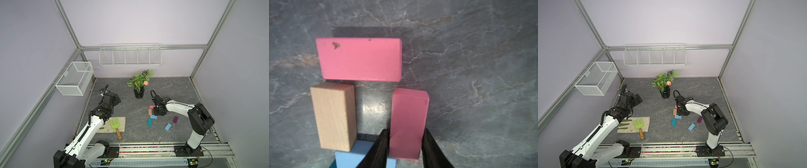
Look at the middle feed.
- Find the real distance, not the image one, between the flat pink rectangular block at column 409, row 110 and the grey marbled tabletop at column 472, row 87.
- 2.3 in
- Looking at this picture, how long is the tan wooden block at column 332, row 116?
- 2.4 in
